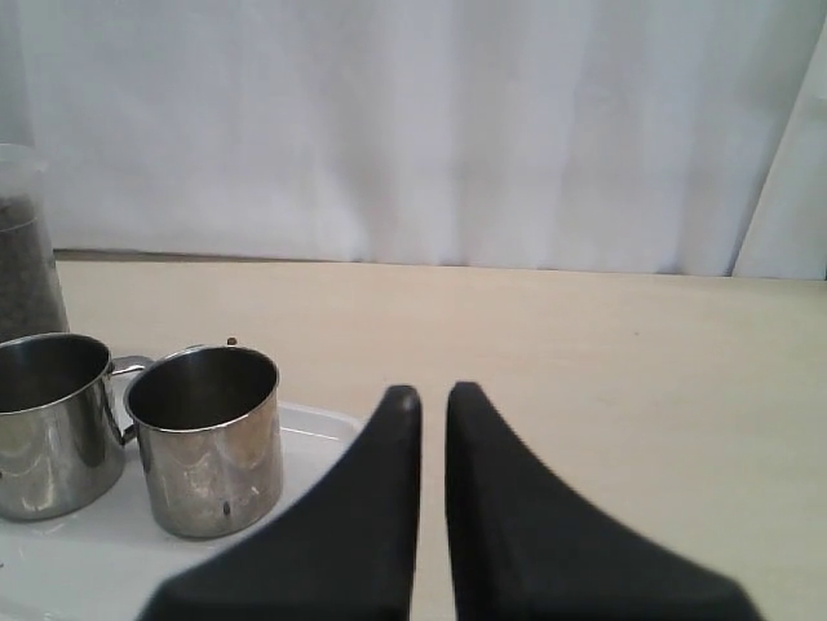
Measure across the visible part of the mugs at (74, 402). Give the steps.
Actual span ≈ 10.5 cm
Edges: (74, 335), (74, 510)
Apparent span = 510 − 335 = 175 px
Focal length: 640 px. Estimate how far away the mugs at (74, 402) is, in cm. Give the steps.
Depth = focal length × actual span ÷ apparent span = 640 × 10.5 ÷ 175 = 38.4 cm
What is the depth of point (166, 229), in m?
0.719
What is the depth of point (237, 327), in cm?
58.5
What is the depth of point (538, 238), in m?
0.710
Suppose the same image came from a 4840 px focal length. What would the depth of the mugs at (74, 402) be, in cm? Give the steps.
Depth = focal length × actual span ÷ apparent span = 4840 × 10.5 ÷ 175 = 290.4 cm
